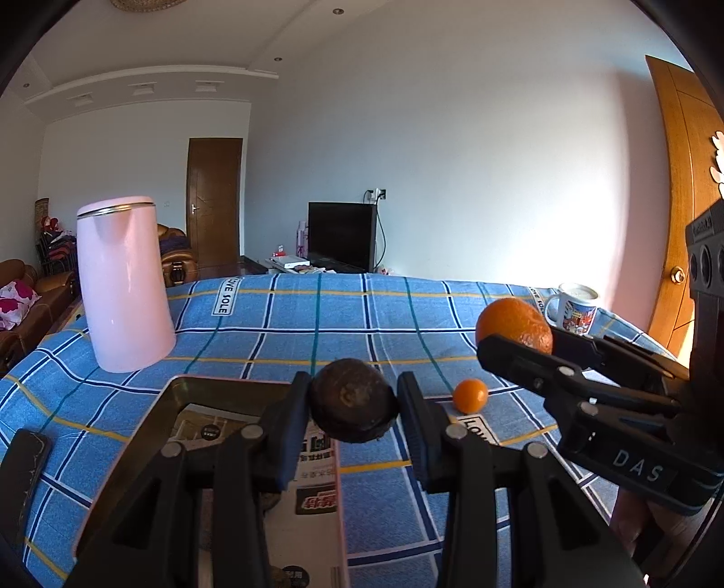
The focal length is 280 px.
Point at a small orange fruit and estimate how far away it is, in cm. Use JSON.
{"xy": [471, 396], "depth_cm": 24.8}
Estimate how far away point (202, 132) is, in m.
3.087
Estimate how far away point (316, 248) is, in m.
2.176
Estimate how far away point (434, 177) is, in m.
1.412
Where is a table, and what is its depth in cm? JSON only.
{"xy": [344, 326], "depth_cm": 41.7}
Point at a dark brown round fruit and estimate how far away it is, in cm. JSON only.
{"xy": [353, 400], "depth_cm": 10.4}
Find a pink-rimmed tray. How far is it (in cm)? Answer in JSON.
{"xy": [150, 421], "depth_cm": 15.8}
